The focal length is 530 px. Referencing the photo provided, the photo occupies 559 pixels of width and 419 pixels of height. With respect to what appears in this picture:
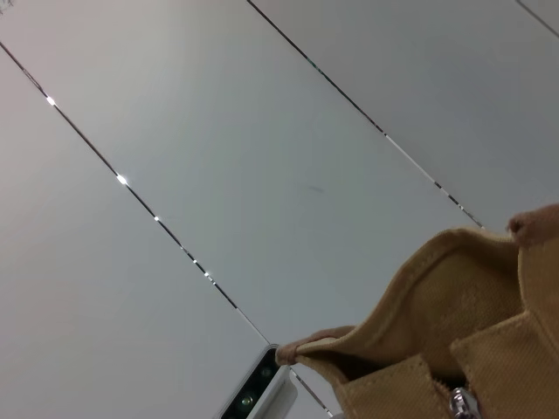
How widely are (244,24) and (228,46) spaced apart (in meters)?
0.058

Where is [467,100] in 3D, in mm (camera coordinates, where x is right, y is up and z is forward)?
(282, 170, 824)

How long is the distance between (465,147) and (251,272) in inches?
16.13

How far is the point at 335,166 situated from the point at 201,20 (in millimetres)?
383

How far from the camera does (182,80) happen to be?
3.182ft

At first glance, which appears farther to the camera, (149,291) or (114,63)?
(114,63)

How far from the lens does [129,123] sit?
93.2cm

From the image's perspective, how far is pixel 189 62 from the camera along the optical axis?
98.3cm

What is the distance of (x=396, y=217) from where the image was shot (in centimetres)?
92.3

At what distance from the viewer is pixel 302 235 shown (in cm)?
89.6

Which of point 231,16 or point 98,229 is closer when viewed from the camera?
point 98,229

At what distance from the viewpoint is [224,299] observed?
0.846 metres

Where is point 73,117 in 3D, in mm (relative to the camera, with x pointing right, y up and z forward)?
(-366, 162, 923)

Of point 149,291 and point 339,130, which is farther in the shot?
point 339,130

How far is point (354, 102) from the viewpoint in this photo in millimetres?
987

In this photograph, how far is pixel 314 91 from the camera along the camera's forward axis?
3.250 feet

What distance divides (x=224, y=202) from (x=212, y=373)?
0.278 m

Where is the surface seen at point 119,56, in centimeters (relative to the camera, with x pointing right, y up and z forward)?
(-30.3, 28.2, 97.3)

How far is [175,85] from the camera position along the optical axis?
38.00 inches

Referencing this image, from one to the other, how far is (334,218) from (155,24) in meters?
0.499

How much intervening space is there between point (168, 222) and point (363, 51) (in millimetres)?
438
